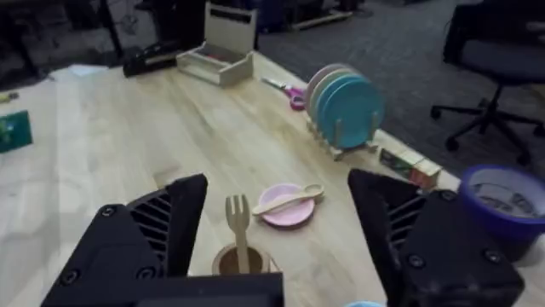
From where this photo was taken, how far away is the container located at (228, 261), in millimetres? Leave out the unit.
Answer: 330
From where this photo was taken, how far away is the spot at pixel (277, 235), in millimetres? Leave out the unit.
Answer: 409
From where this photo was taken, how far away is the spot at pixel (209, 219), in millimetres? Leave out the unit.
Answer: 436
